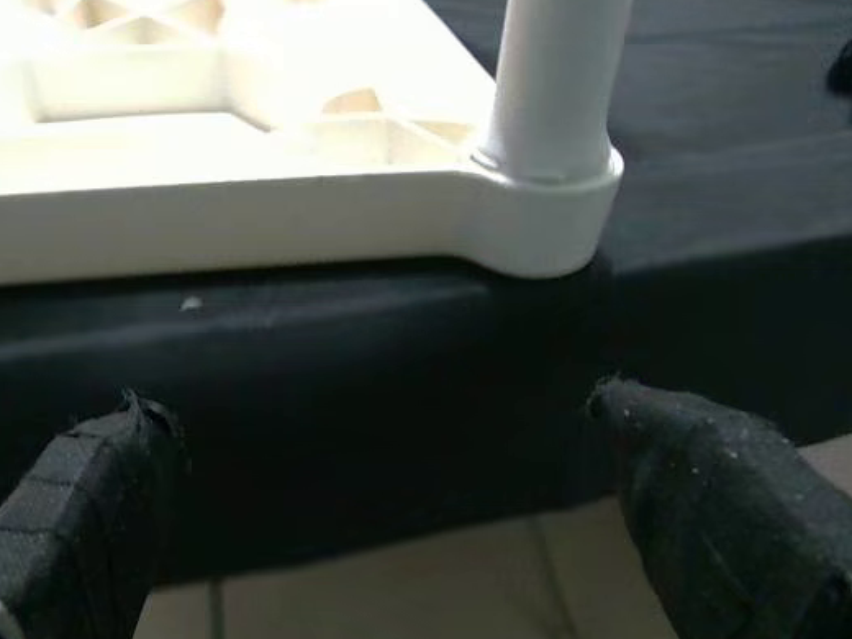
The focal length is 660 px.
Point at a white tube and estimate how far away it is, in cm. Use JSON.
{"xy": [567, 10], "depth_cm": 17.8}
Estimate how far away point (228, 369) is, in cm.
20.5
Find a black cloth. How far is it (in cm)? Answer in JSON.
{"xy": [374, 403], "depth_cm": 22.1}
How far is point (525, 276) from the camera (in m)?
0.224
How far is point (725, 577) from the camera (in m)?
0.072
